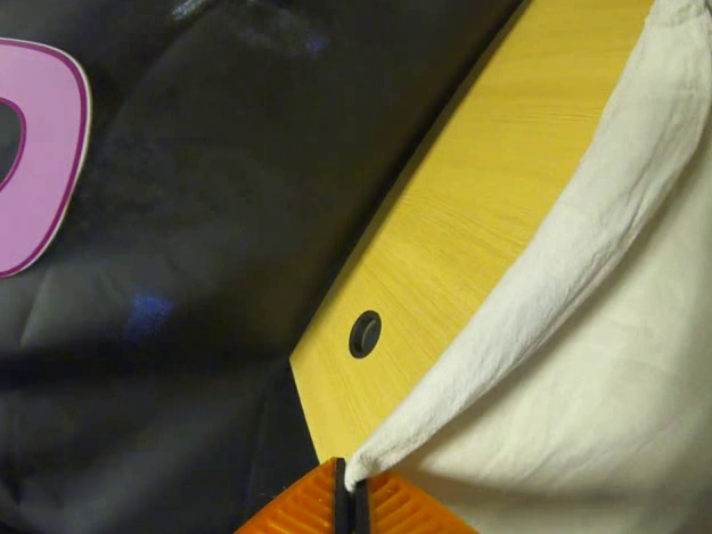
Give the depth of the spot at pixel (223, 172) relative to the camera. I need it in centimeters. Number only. 33.6
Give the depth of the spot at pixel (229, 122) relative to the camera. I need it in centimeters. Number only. 31.4
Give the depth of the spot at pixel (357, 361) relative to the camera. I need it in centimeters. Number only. 36.8
